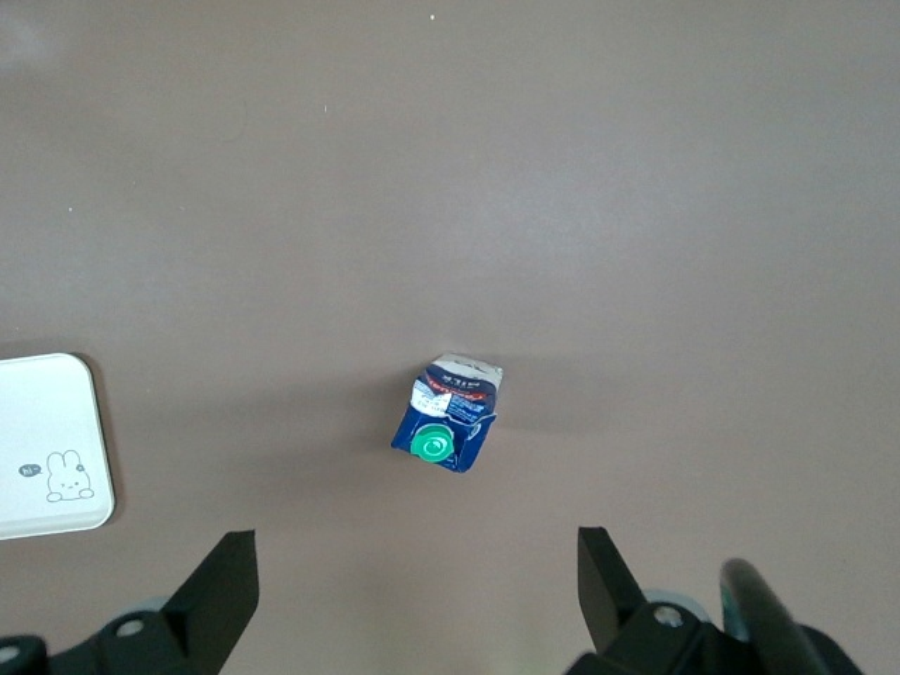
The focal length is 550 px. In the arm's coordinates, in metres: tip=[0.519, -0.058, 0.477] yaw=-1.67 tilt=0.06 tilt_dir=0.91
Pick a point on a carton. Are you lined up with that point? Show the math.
Carton: at (447, 414)
Spot straight below the gripper: (459, 367)
Gap right in the picture ≈ -0.007 m
Gap up in the picture ≈ -0.025 m
Picture right, in the arm's axes = (cos(yaw), sin(yaw)) = (cos(-1.67), sin(-1.67)) = (-0.099, -0.995)
Picture up, in the arm's axes = (-sin(yaw), cos(yaw)) = (0.995, -0.099)
Move = gap right * picture right + gap up * picture up = -0.007 * (-0.099, -0.995) + (-0.025) * (0.995, -0.099) = (-0.024, 0.009) m
New position = tip + move = (0.519, -0.058) + (-0.024, 0.009) = (0.495, -0.049) m
Distance to move = sqrt((-0.024)^2 + 0.009^2) = 0.026 m
Lined up (within 0.02 m)? 0.026 >= 0.02, so no
